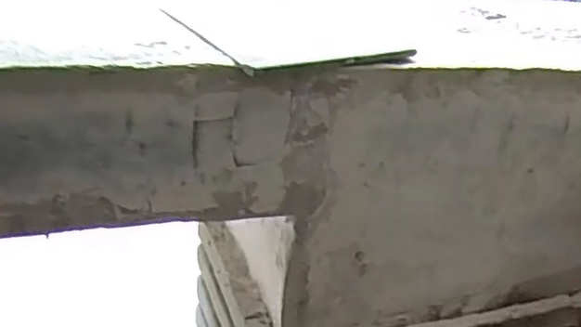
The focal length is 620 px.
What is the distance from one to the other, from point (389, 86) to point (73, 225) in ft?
0.548

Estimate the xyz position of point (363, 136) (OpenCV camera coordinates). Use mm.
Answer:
(38, -14, 324)

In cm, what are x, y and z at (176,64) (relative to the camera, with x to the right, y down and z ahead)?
(-5.0, -4.4, 27.5)

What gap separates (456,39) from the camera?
371mm

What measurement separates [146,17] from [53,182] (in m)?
0.105

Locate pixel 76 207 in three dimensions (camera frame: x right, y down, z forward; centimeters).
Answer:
(-9.6, 2.0, 28.1)

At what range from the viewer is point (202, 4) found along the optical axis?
36.5cm

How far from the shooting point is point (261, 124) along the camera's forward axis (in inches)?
11.77

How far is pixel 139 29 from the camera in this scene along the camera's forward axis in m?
0.307

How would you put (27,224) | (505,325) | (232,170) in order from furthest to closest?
(505,325) → (232,170) → (27,224)

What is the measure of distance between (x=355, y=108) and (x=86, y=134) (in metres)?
0.130

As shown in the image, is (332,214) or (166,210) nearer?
(166,210)

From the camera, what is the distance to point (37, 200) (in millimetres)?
273

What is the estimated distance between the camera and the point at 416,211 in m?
0.356

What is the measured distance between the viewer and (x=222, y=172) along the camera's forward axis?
0.302 meters

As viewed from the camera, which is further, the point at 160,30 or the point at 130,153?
the point at 160,30

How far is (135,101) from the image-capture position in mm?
272

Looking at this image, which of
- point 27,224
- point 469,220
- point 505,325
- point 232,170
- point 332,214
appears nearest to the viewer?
point 27,224

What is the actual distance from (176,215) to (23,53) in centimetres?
10.0

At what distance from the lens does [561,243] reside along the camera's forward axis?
1.353 feet

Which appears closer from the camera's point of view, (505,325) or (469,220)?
(469,220)

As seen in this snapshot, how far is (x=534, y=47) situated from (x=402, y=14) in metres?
0.086

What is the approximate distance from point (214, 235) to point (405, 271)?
16.4 centimetres
